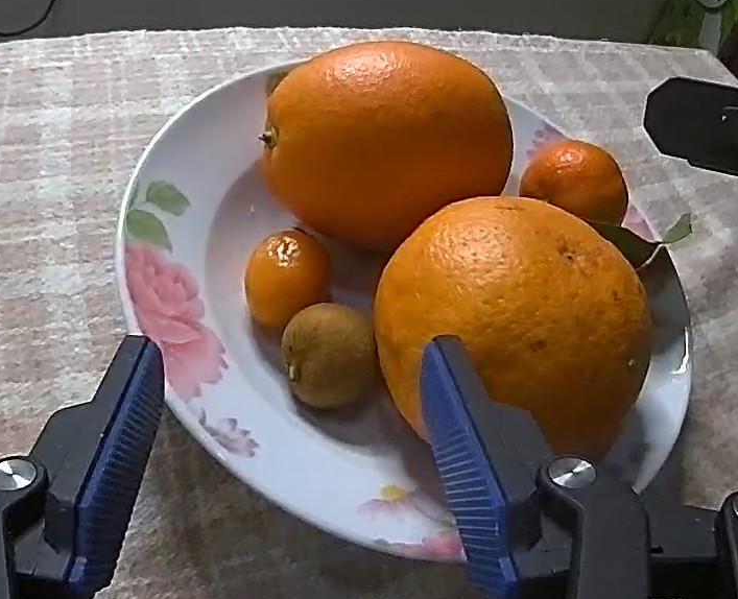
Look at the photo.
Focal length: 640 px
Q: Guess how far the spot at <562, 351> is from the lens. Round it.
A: Around 13 cm.
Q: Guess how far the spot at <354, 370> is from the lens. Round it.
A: Around 16 cm.
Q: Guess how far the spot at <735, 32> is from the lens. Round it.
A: Around 73 cm.
